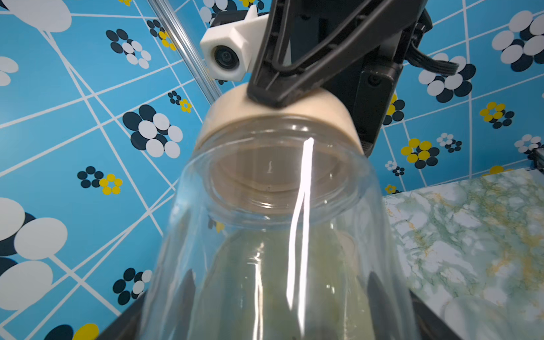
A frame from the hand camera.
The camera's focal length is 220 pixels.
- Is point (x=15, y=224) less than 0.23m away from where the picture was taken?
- no
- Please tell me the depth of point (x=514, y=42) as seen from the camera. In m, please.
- 0.431m
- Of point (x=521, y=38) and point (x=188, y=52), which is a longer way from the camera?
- point (x=188, y=52)
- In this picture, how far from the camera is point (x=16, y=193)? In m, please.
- 0.321m
